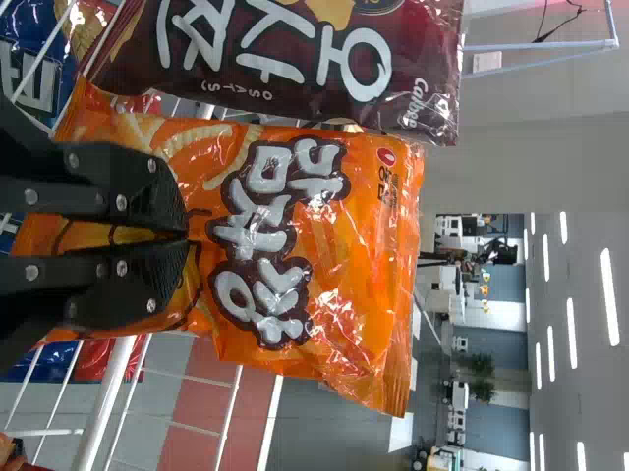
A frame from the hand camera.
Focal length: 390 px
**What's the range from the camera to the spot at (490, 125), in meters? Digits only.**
1.616

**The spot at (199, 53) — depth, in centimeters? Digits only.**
24.4

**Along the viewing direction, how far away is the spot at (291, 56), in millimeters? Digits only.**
242

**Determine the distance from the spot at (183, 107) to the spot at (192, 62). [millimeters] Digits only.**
96

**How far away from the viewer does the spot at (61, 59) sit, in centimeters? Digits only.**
25.9

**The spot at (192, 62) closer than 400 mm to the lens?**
Yes.

